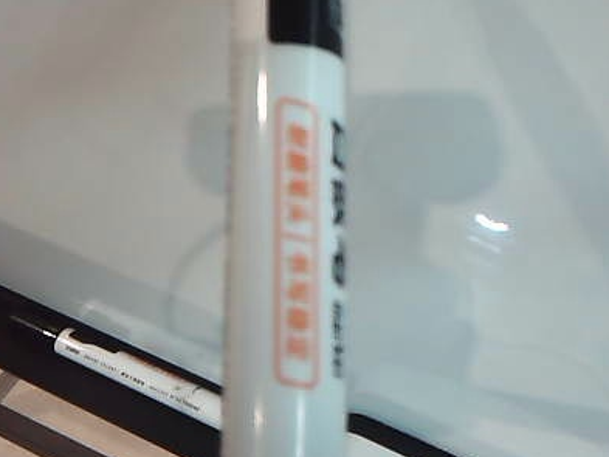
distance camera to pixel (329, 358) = 3.5 in
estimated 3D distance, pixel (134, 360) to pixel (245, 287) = 12.4 in
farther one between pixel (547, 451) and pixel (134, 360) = pixel (134, 360)
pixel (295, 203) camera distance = 3.5 in
